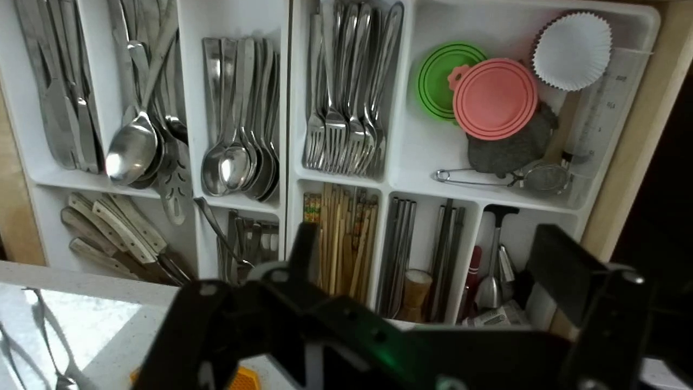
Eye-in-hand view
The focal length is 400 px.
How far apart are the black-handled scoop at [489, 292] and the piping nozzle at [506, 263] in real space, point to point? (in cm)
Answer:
4.6
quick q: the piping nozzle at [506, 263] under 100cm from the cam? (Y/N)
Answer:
Y
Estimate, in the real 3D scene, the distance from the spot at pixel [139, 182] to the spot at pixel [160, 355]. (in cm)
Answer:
54.8
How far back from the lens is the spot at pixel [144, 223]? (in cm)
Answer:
62.0
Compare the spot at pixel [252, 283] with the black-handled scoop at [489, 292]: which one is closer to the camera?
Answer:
spot at pixel [252, 283]
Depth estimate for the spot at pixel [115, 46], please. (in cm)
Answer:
51.8
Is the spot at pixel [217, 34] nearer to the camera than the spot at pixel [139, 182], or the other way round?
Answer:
spot at pixel [217, 34]
